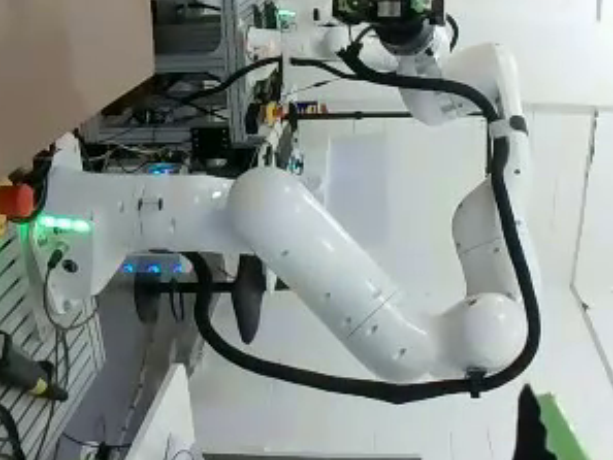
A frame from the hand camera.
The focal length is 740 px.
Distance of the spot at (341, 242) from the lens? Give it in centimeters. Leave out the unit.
96.4
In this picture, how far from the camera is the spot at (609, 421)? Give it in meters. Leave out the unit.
3.606
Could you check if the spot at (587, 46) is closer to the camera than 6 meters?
yes
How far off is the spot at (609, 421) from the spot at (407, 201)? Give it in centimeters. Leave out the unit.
188.3
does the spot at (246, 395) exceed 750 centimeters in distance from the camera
no
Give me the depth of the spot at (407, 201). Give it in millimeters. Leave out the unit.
4726
